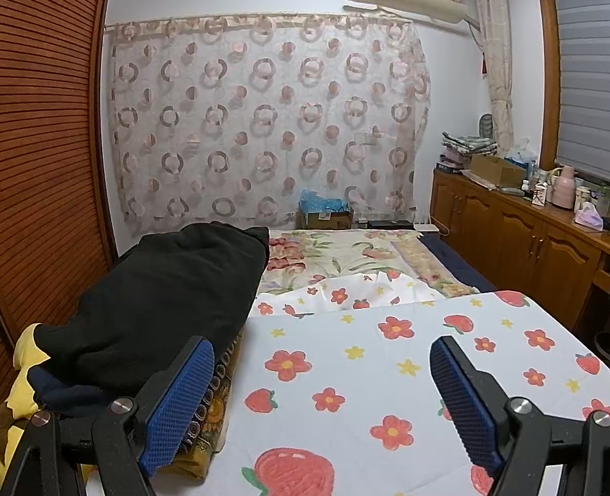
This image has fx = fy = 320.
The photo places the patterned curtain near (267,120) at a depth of 192.6cm.
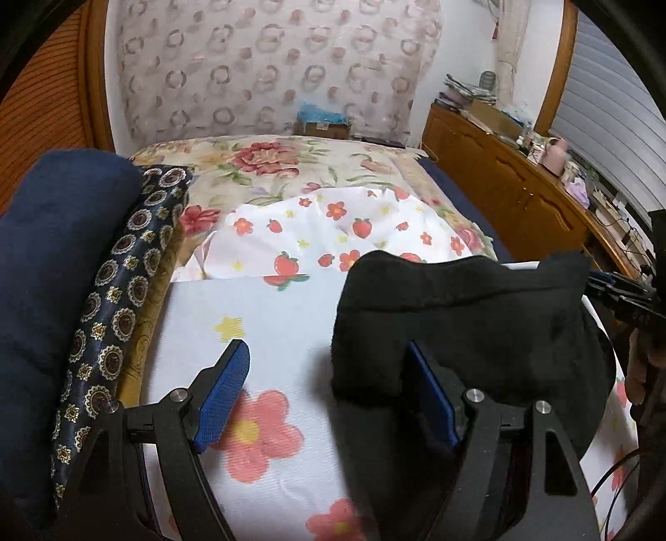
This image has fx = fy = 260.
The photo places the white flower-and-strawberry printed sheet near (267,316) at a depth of 15.5cm.
